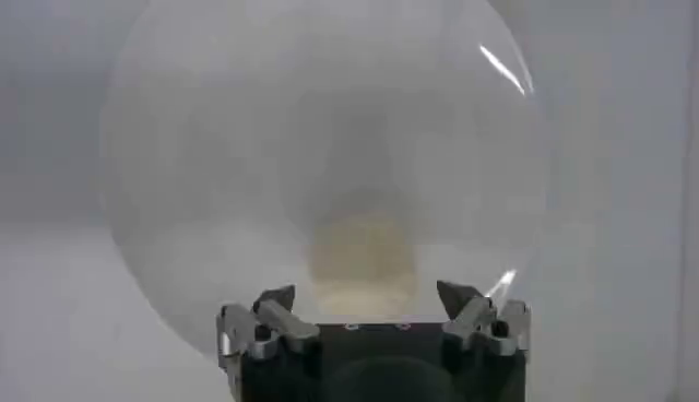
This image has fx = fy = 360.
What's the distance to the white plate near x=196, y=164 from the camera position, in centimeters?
24.1
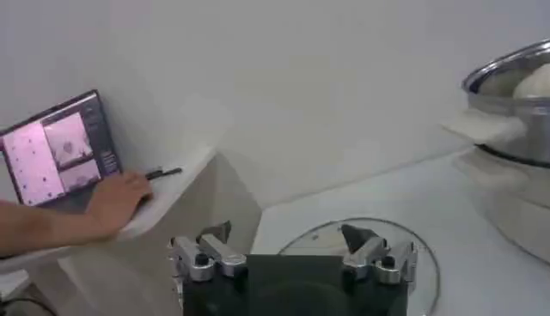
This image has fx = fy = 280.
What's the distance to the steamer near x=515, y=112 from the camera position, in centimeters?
29.0
